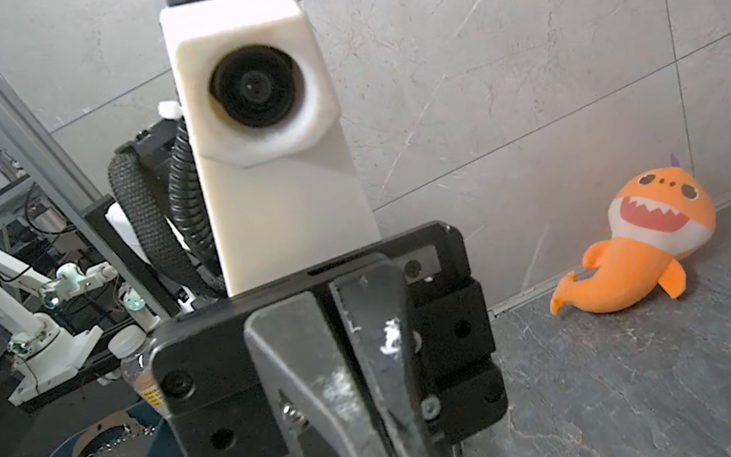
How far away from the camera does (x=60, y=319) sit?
4.302 feet

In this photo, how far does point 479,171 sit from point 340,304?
0.592m

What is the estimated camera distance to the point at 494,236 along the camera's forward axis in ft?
2.476

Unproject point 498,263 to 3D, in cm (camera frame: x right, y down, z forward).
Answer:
(20.4, 5.0, 77.3)

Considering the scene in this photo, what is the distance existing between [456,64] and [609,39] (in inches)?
7.86

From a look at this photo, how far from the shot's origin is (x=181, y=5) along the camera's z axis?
0.446 feet

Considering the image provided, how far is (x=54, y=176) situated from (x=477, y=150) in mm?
499

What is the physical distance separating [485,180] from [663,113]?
0.263 m

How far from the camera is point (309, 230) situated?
0.561 ft

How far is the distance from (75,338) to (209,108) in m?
1.338

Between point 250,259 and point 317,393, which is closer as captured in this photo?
point 317,393

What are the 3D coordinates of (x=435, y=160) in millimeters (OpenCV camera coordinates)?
(98, -84, 707)

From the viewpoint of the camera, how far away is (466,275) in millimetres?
185

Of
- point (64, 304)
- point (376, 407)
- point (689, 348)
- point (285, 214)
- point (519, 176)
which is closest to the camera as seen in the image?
point (376, 407)

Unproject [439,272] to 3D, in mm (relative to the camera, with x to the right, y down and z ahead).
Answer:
(27, 15, 184)

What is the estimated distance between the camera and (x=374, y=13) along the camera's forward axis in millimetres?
636

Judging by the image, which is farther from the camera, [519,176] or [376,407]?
[519,176]

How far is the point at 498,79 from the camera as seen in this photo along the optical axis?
2.175 feet

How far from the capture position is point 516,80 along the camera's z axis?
0.662 meters

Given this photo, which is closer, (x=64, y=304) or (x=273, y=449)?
(x=273, y=449)

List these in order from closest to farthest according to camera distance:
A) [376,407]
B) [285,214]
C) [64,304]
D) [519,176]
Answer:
[376,407] < [285,214] < [519,176] < [64,304]

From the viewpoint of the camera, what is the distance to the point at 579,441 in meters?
0.497

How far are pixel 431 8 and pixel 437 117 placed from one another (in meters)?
0.122
